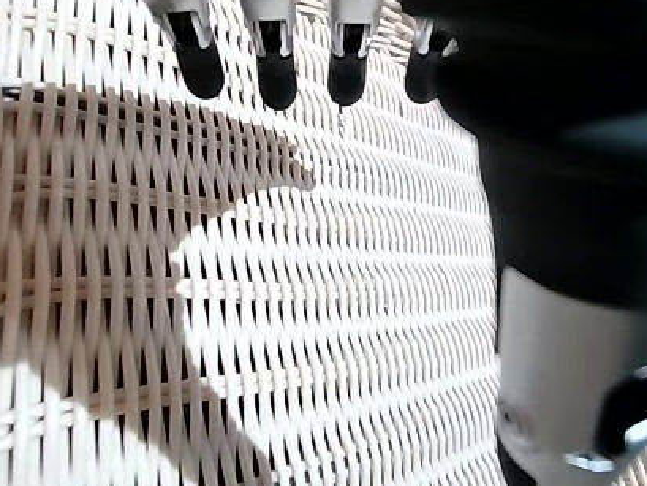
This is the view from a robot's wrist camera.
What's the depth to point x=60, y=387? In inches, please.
approximately 4.4 inches

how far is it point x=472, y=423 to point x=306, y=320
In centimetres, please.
approximately 9.7 centimetres

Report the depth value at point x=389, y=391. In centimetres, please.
approximately 19.2 centimetres

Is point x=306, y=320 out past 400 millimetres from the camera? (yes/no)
no

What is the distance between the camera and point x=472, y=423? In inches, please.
approximately 8.7 inches

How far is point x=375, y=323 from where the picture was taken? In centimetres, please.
approximately 20.0 centimetres

